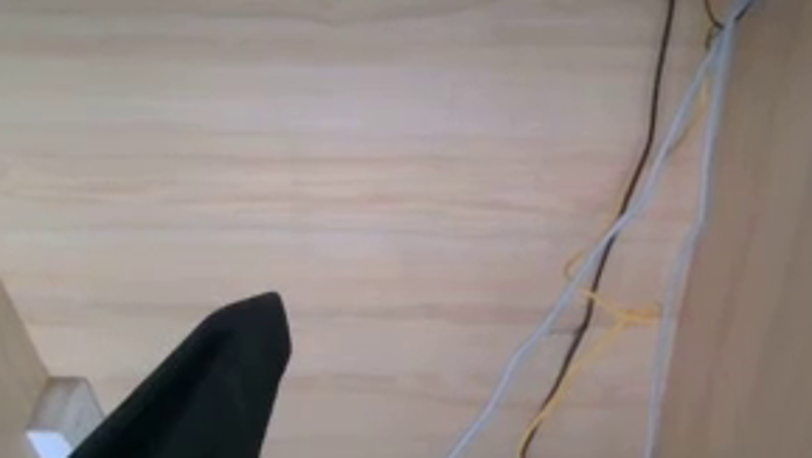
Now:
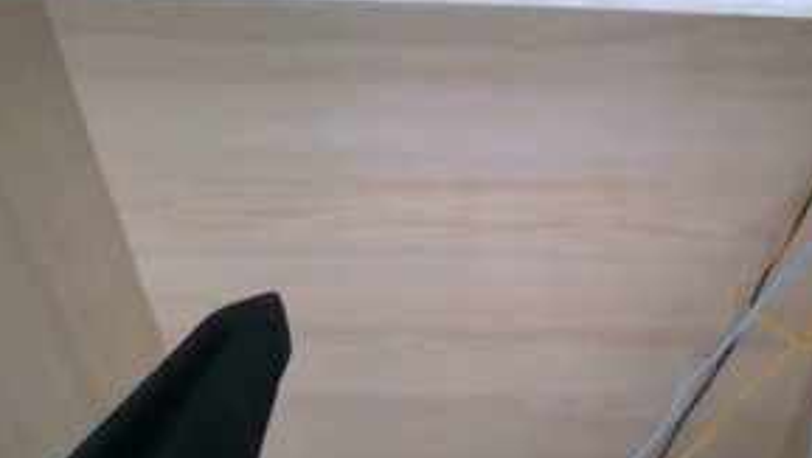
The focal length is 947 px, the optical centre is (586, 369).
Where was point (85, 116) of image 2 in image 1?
out of view
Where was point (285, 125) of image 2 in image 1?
[105, 97]
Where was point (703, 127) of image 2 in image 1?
[522, 102]
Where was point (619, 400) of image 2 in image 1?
[483, 378]
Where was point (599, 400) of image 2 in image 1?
[463, 378]
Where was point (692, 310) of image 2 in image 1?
[541, 287]
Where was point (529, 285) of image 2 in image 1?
[373, 260]
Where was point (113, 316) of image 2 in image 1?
out of view
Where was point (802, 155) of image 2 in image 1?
[626, 130]
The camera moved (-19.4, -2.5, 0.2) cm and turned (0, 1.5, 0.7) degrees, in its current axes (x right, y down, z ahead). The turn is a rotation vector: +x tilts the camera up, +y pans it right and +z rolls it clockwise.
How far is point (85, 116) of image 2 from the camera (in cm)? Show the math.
Match in image 1: out of view, so can't triangulate
Estimated depth ≈ 82.0 cm
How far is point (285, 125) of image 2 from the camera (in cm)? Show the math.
Match in image 1: (105, 97)
Lens distortion: small
With the camera's turn undone = (105, 97) rotated by (0, -1.5, -0.7) degrees = (70, 99)
Shift in x = 70 - 285 = -215 px
Pixels from centre = 70 - 586 = -516 px
Depth = (focal length · move right - pixels from centre · move ahead) / shift = (947 · (-19.4) - (-516) · 0.2) / (-215) = (-18371.8 - (-103.2)) / (-215) = -18268.6 / (-215) = 85.0 cm
